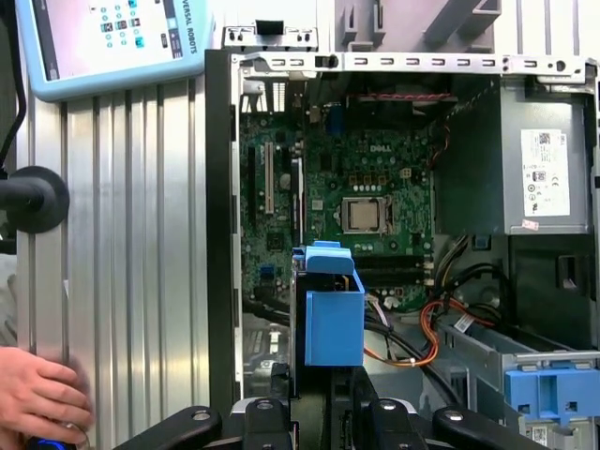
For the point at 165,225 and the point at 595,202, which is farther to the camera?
the point at 165,225

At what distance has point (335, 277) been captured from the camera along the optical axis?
134mm

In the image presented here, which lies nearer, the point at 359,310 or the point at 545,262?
the point at 359,310

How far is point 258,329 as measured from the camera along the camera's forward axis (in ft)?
1.48

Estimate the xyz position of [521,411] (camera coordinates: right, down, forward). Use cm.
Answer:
(19.0, 15.6, 31.5)

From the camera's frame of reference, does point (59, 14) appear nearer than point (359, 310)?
No

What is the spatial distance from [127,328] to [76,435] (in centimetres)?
13.4

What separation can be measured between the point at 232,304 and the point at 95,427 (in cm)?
31.5

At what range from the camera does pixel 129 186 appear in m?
0.46

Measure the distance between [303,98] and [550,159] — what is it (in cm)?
24.5

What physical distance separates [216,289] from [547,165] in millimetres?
310

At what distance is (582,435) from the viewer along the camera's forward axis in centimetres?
32.1

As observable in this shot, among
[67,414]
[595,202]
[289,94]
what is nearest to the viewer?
[595,202]

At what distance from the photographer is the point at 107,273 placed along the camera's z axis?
0.46 meters

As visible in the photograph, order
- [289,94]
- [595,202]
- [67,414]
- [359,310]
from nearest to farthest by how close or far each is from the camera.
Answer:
[359,310], [595,202], [289,94], [67,414]

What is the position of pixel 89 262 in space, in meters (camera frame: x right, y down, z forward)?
(-0.262, 0.041, 0.458)

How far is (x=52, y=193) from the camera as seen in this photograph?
45.1 centimetres

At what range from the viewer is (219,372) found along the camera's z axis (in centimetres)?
29.3

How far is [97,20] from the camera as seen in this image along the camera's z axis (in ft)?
1.45

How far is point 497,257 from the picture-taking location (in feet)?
1.57

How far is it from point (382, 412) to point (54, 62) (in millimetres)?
521

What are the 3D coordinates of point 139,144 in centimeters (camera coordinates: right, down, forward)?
(-20.3, -10.6, 46.5)

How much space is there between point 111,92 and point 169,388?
374 mm
